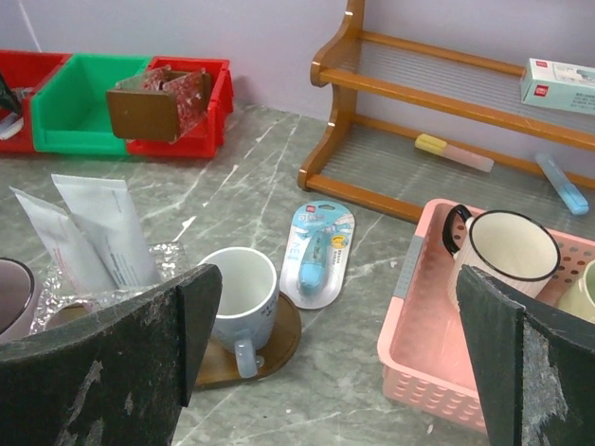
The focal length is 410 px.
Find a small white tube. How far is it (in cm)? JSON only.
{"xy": [99, 201], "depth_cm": 28.0}
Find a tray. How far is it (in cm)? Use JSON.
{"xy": [414, 355], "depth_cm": 41.1}
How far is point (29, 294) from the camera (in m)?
0.307
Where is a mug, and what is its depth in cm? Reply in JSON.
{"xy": [249, 295], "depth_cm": 38.2}
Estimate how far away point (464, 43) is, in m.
0.538
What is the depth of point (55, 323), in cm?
30.6
